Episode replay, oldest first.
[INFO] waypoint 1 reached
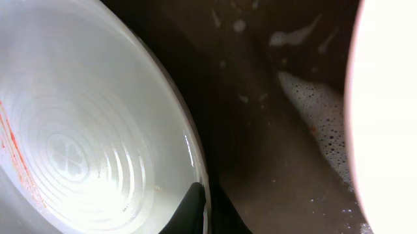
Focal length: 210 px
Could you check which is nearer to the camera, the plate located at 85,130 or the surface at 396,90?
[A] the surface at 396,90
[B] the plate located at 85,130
[A] the surface at 396,90

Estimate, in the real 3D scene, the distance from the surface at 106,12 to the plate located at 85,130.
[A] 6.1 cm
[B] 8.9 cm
[A] 6.1 cm

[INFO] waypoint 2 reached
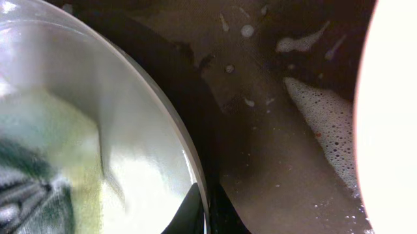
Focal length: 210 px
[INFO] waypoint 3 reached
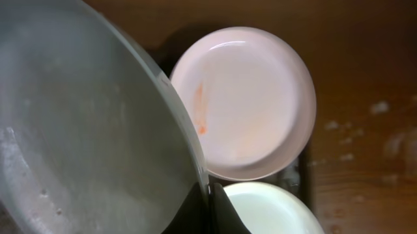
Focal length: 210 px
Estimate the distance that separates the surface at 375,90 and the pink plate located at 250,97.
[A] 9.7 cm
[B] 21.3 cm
[B] 21.3 cm

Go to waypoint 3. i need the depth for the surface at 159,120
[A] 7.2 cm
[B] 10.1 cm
[B] 10.1 cm

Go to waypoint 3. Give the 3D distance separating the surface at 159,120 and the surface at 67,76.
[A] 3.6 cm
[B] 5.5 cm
[B] 5.5 cm

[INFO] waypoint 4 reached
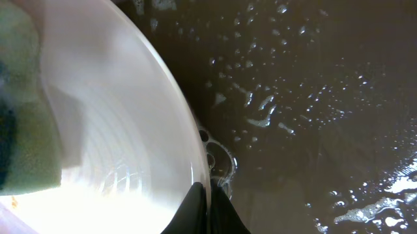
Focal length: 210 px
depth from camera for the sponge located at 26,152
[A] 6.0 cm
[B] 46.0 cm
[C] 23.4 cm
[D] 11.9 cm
[D] 11.9 cm

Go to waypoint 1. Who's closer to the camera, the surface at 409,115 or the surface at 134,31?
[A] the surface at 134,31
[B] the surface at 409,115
[B] the surface at 409,115

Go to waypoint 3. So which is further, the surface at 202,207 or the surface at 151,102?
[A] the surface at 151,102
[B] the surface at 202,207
[A] the surface at 151,102

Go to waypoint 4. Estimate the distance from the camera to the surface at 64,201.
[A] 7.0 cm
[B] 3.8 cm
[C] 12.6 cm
[C] 12.6 cm

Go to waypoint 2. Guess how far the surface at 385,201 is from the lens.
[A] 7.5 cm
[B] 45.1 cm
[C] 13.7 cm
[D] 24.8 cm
[A] 7.5 cm

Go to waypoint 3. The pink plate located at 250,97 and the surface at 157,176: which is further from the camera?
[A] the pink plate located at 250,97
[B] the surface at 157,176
[A] the pink plate located at 250,97

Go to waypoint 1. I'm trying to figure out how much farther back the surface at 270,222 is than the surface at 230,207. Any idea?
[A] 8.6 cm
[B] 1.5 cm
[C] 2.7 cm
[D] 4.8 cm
[C] 2.7 cm

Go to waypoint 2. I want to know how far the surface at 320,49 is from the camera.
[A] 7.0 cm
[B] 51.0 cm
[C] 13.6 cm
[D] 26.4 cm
[A] 7.0 cm

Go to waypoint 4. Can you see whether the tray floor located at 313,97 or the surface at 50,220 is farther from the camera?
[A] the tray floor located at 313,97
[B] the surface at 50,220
[B] the surface at 50,220

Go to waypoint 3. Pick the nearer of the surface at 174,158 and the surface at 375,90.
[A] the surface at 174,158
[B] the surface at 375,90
[A] the surface at 174,158

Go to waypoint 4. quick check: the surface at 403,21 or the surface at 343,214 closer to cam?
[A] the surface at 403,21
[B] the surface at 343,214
[A] the surface at 403,21

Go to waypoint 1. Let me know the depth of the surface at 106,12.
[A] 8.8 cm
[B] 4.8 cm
[A] 8.8 cm

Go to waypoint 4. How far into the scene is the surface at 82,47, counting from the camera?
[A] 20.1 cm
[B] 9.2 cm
[B] 9.2 cm

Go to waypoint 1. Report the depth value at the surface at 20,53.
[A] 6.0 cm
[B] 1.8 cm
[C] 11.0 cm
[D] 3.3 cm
[C] 11.0 cm

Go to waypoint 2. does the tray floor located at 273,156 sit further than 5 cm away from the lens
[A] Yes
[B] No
[A] Yes

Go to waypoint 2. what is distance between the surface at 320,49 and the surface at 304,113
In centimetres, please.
2.3 cm

